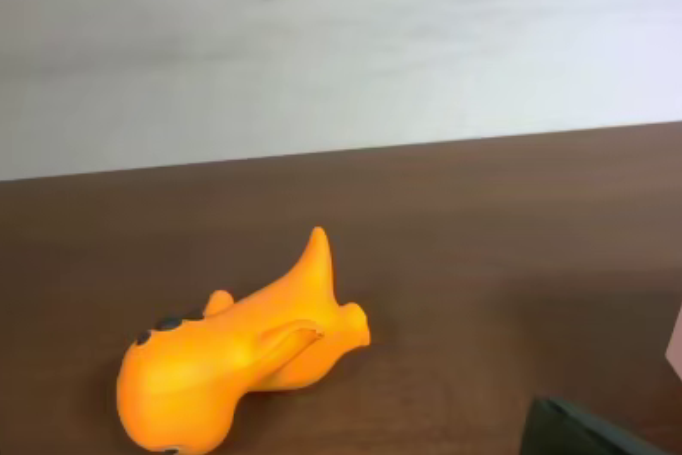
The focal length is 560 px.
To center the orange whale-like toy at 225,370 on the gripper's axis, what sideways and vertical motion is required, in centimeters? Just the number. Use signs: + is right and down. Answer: [-1.8, 11.1]
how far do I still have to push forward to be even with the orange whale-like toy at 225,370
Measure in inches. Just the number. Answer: 5.7
